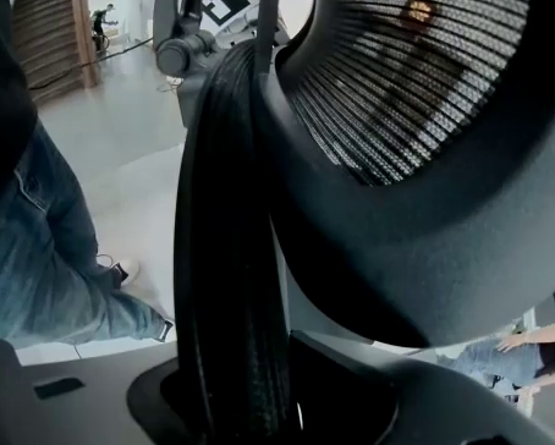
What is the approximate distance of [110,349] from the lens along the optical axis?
0.609 m

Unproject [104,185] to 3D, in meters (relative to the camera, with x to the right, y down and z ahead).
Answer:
(-1.073, -0.266, 0.890)

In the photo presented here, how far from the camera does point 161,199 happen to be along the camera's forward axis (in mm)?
1152

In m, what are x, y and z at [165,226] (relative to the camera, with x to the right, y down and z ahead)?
(-0.710, 0.015, 1.064)

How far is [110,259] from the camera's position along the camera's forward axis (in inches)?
33.27

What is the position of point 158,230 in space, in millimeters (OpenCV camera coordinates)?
(-749, 37, 1036)

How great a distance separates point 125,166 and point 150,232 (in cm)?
45.1

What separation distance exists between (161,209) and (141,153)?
1.278 feet

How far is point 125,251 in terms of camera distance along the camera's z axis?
0.903m

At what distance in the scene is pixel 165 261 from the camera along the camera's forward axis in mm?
955

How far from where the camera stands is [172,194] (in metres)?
1.196

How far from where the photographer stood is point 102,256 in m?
0.836

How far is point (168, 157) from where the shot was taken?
108.2cm

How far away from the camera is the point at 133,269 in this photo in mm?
865

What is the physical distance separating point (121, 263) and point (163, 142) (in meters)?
0.805
